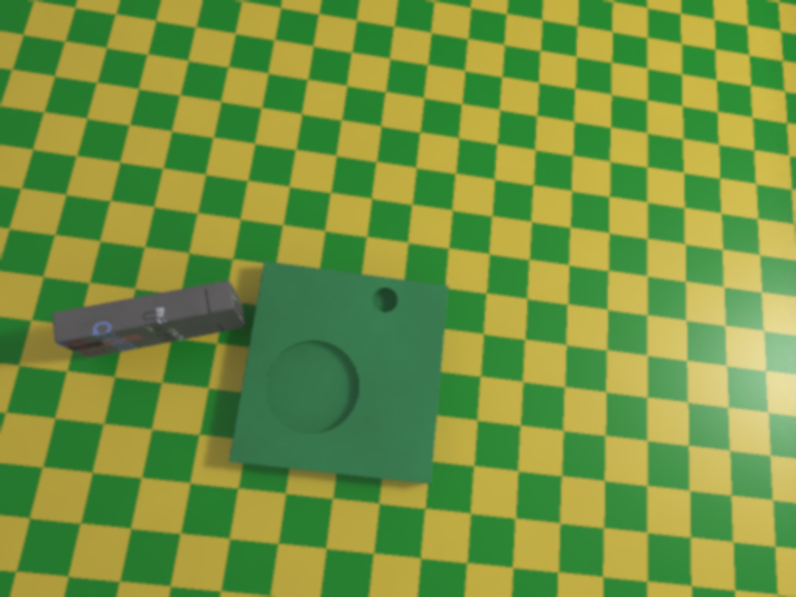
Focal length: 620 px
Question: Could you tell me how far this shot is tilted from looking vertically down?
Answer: 16°.

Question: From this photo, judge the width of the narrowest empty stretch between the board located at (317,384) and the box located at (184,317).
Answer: 0.6 centimeters.

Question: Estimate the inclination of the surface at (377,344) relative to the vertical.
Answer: 90°.

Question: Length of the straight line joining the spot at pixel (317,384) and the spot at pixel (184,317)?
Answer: 8.6 centimeters.

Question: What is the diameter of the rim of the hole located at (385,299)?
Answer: 1.6 centimeters.

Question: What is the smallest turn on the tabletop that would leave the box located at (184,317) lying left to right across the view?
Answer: 13°.

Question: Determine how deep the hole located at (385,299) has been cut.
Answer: 0.7 centimeters.

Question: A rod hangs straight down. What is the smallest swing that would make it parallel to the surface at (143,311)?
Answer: 90°.

